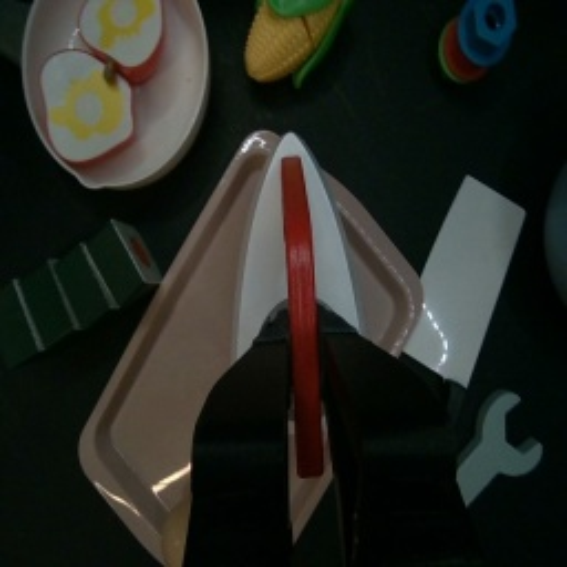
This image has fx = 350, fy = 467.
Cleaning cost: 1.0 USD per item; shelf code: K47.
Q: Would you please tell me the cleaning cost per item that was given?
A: 1.0 USD per item
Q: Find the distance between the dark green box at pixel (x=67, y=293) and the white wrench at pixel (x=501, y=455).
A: ~28.2 cm
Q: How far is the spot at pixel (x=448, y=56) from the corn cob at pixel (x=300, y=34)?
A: ~9.9 cm
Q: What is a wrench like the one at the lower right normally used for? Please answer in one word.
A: Tightening
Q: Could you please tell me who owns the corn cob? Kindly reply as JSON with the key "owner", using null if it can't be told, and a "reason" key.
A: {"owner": null, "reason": "The photo cannot show who owns the corn cob."}
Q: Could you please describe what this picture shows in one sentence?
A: A black gripper is over a white, pointed, iron-like object with a red handle on a pink tray, surrounded by toy-like items on a dark surface.
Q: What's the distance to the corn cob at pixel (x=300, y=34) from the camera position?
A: ~20.8 cm
